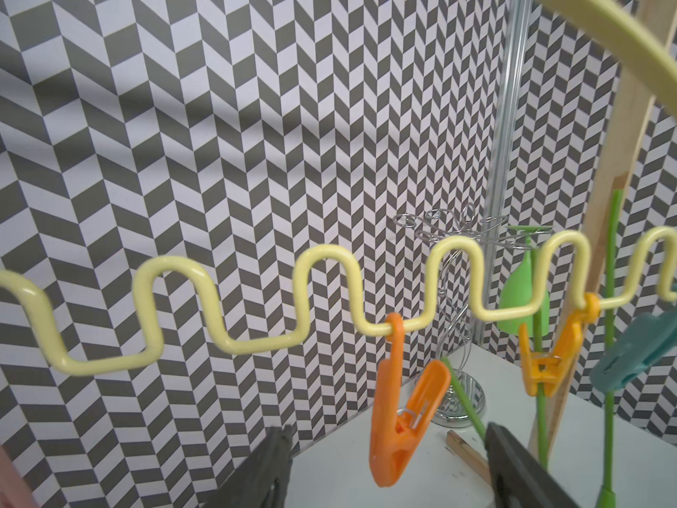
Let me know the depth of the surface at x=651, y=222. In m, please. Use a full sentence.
From where the picture was taken, the surface at x=651, y=222 is about 0.431 m away.
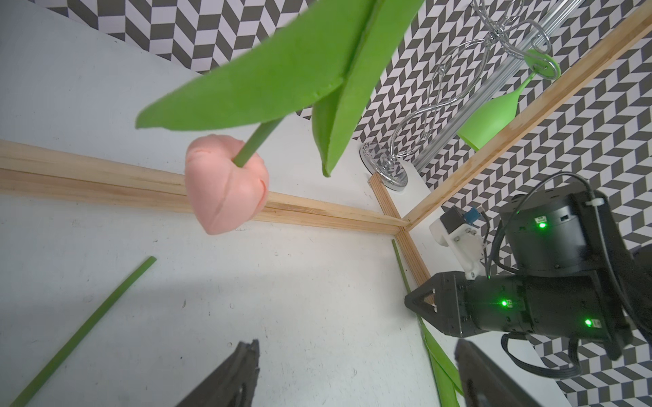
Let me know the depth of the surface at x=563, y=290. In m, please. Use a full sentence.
From where the picture was taken, the surface at x=563, y=290 is about 0.188 m away.
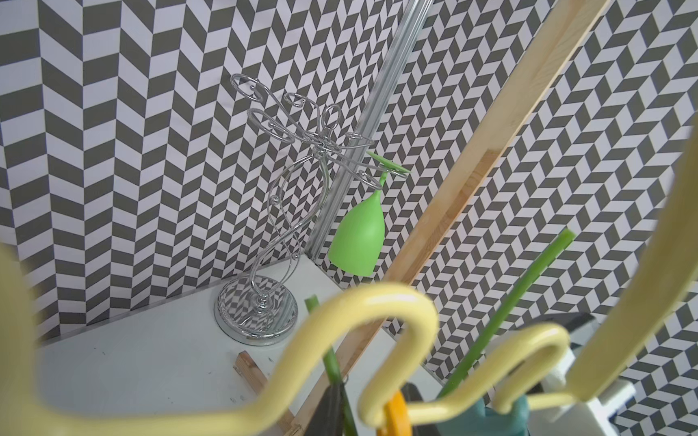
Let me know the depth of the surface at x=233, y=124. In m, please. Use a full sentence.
From where the picture was taken, the surface at x=233, y=124 is about 0.379 m away.
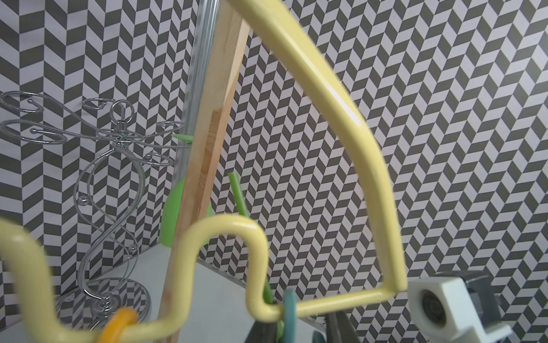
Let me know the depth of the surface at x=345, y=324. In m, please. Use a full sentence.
From where the picture was taken, the surface at x=345, y=324 is about 0.075 m away.
